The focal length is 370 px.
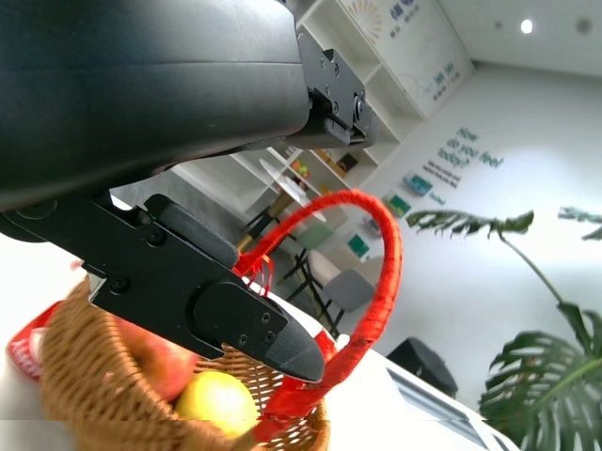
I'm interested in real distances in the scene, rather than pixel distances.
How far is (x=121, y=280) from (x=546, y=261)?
9.063 feet

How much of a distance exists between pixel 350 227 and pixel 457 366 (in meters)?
1.731

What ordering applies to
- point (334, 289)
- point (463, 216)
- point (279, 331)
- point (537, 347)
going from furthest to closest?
point (334, 289), point (463, 216), point (537, 347), point (279, 331)

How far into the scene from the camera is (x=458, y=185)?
10.245 ft

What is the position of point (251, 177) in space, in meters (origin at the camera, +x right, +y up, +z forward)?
(-0.543, 0.485, 3.728)

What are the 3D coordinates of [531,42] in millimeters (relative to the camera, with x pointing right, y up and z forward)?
(1769, 1436, 2890)

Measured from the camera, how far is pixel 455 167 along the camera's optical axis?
10.601 feet

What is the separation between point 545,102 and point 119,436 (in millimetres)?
3555

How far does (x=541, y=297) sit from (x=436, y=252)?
0.823 metres

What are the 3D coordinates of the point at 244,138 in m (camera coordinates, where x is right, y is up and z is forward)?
(-0.013, 0.018, 0.076)

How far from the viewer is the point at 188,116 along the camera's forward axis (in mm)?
63

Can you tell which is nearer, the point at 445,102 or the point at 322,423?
the point at 322,423

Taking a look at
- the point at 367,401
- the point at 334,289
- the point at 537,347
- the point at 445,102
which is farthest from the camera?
the point at 445,102

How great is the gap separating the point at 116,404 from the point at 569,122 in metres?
3.336

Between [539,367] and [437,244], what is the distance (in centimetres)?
173.4

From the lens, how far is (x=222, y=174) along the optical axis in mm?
3634

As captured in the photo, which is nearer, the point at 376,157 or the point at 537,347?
the point at 537,347

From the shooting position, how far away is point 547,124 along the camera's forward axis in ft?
9.219

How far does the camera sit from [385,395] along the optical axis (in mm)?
614

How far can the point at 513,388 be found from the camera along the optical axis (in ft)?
4.154

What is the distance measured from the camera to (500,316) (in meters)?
2.384

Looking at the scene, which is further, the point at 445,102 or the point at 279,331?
the point at 445,102

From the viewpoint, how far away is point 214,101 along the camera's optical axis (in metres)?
0.066
